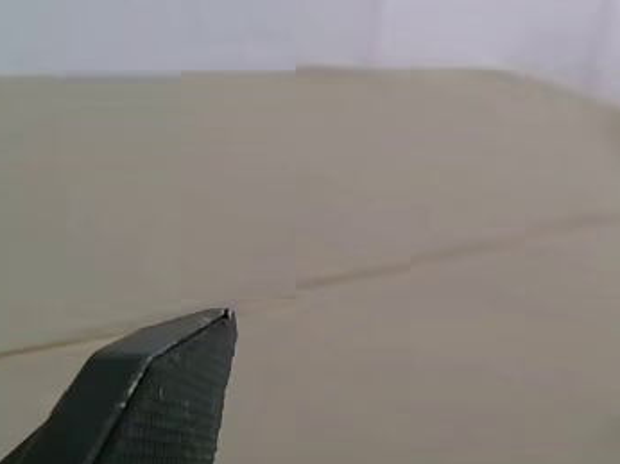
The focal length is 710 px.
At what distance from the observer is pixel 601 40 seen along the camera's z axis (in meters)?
0.832

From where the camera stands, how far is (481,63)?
0.792m

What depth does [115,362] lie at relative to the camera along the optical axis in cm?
7.8

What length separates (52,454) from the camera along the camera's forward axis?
0.218ft

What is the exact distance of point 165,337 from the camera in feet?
0.290

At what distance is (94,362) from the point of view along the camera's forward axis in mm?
79

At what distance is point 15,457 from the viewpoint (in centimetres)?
6.8
